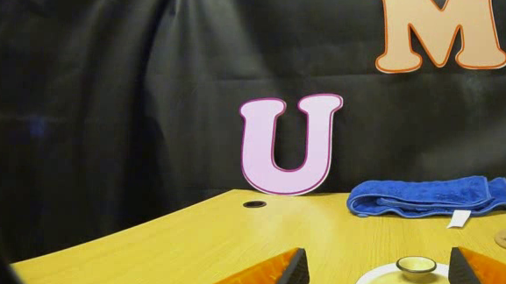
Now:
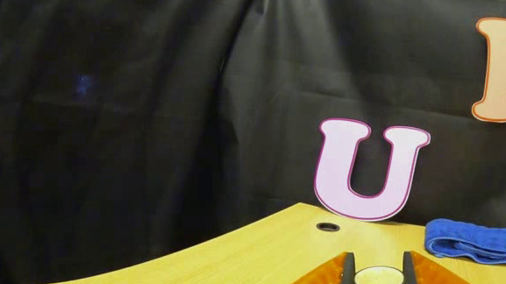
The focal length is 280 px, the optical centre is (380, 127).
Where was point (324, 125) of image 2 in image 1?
[243, 108]
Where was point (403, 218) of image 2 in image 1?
[333, 188]
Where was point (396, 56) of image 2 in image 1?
[298, 30]
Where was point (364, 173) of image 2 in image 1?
[286, 147]
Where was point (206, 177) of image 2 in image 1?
[143, 176]
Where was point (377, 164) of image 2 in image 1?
[296, 136]
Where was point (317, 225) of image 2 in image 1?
[244, 204]
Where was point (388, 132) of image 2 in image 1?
[302, 103]
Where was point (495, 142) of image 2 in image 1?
[408, 94]
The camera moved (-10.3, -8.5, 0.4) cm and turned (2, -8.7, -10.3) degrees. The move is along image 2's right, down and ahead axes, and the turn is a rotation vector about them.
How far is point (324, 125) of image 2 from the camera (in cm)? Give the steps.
In image 1: (243, 108)
Lens distortion: too large to triangulate
Depth by eye ≈ 74.9 cm
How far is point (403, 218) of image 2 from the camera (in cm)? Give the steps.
In image 1: (333, 188)
Lens distortion: too large to triangulate
Depth by eye ≈ 68.3 cm
